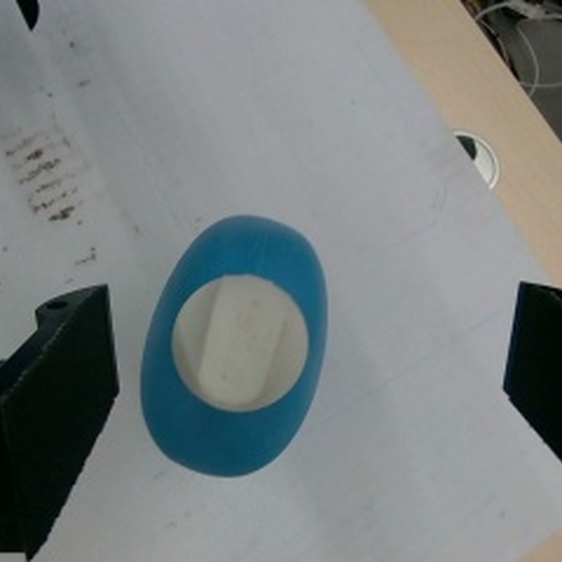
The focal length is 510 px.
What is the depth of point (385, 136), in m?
0.358
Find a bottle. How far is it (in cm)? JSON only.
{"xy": [235, 345], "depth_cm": 11.7}
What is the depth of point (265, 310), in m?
0.122
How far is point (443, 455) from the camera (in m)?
0.307
